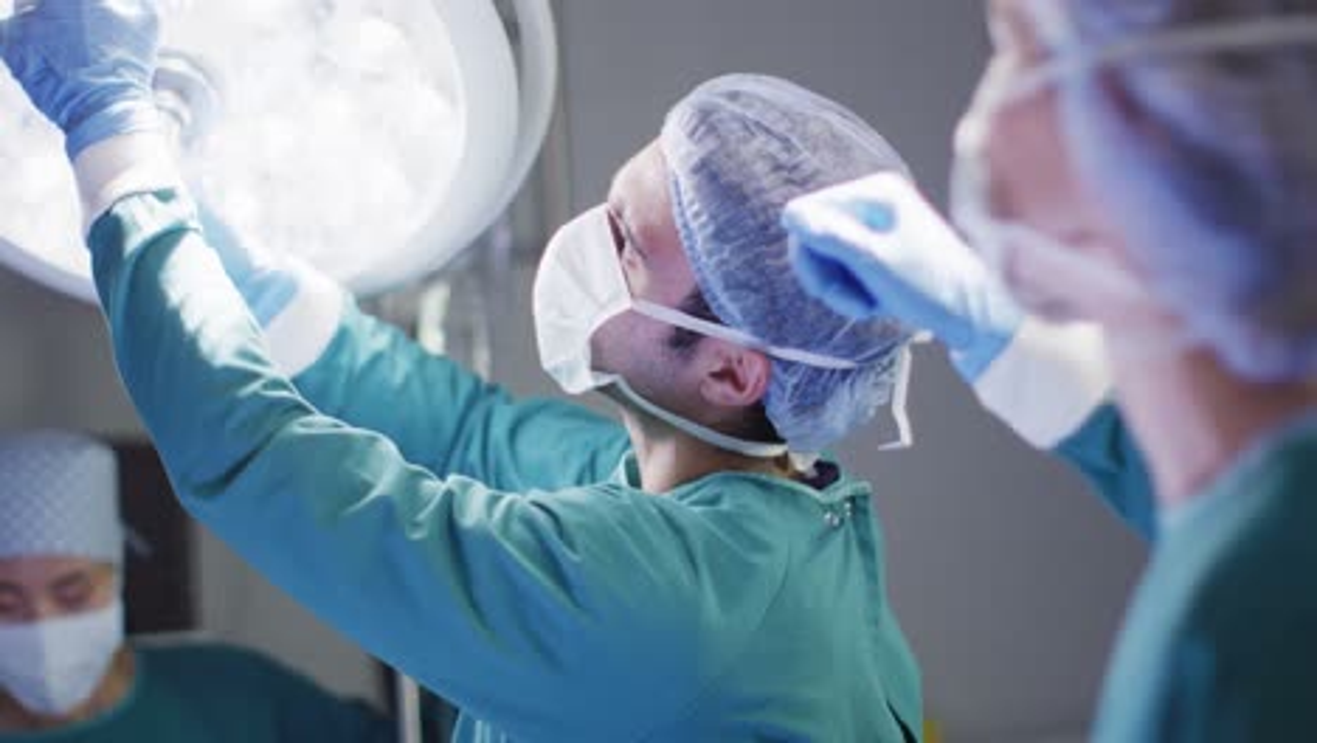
| lens-to-hair net at pixel 752,243 distance | 4.8 feet |
| camera range to the blue latex glove at pixel 899,268 | 4.3 feet |
